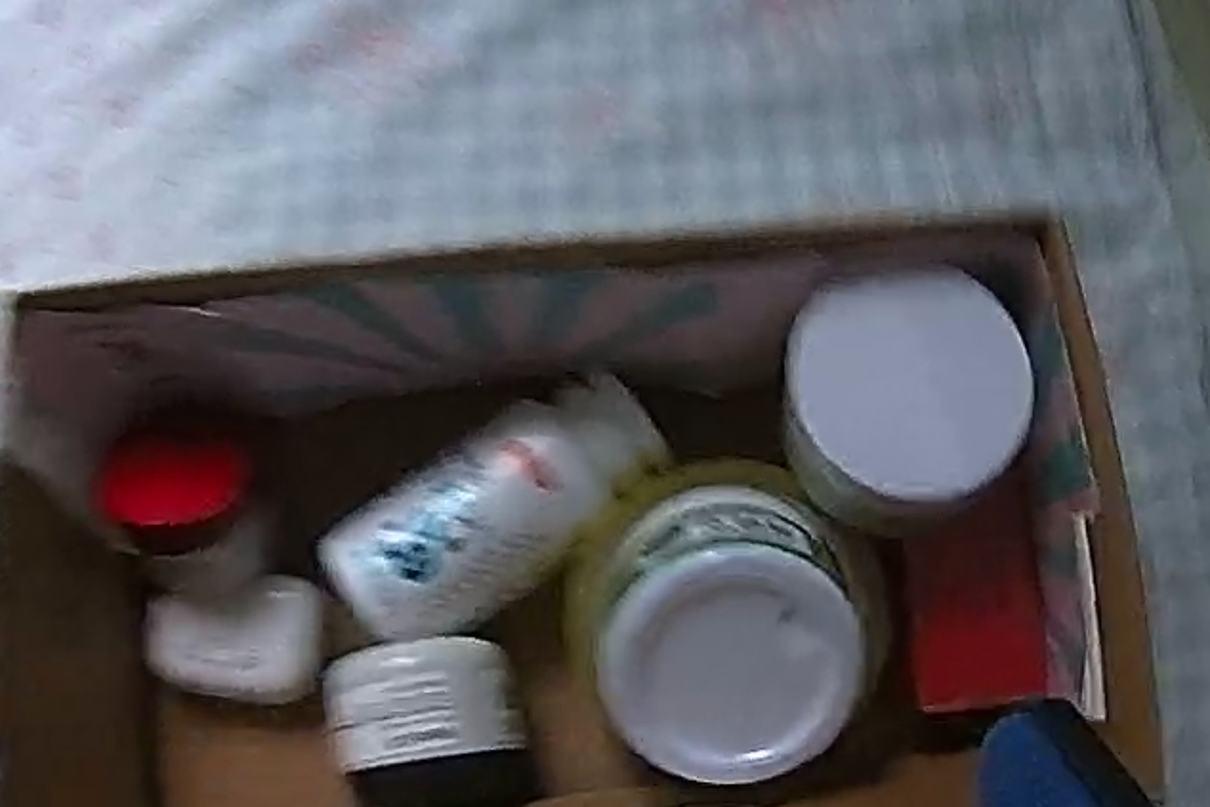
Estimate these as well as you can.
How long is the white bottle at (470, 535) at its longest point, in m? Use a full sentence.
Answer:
The length of the white bottle at (470, 535) is about 0.106 m.
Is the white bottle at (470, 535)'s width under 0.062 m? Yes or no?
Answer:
Yes
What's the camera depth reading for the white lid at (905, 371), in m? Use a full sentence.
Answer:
In this image, the depth of the white lid at (905, 371) is roughly 0.302 m.
